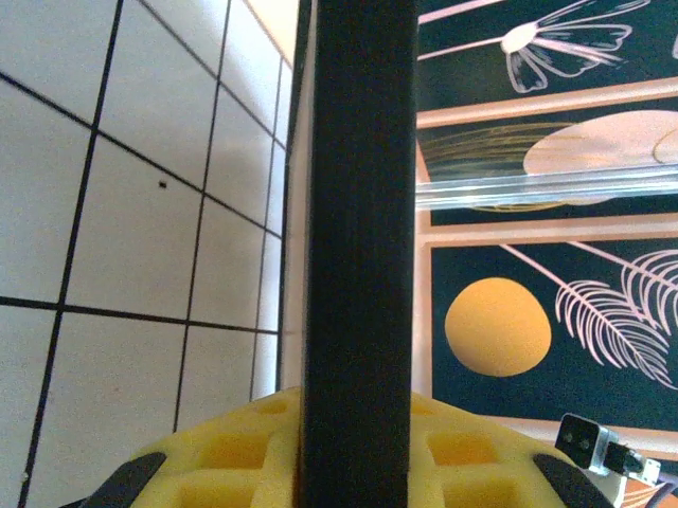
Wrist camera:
At what distance from the camera does point <492, 340> appear?
Answer:
29.8 inches
Depth estimate for point <567, 206>, please.
Answer:
30.2 inches
Is point <154, 191> farther from the camera than point <88, 474>, or is it the other way around?
Answer:
point <154, 191>
In the actual world, point <557, 320> is how far from point <470, 169>?
Answer:
12.1 inches
Looking at this photo, what's the depth of point <470, 169>?
Answer:
29.6 inches
From the camera, how far is point <131, 259>?
Answer:
10.1 inches
Estimate the distance from the camera to point <557, 320>.
Answer:
28.8 inches
